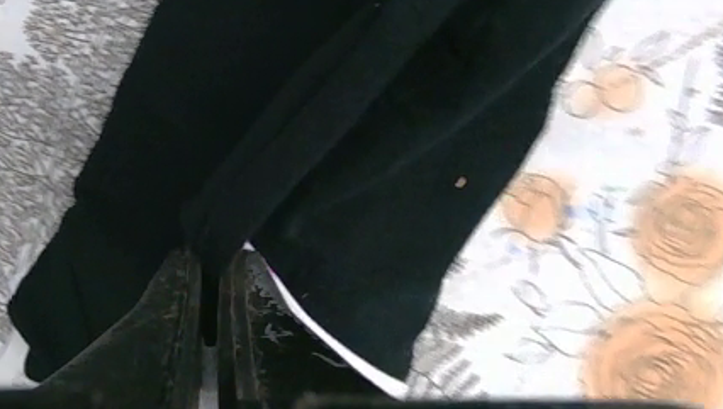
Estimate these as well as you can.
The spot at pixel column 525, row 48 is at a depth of 18 centimetres.
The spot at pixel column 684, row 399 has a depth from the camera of 22 centimetres.
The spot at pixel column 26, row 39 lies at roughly 21 centimetres from the camera.
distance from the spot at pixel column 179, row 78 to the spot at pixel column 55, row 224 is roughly 6 centimetres
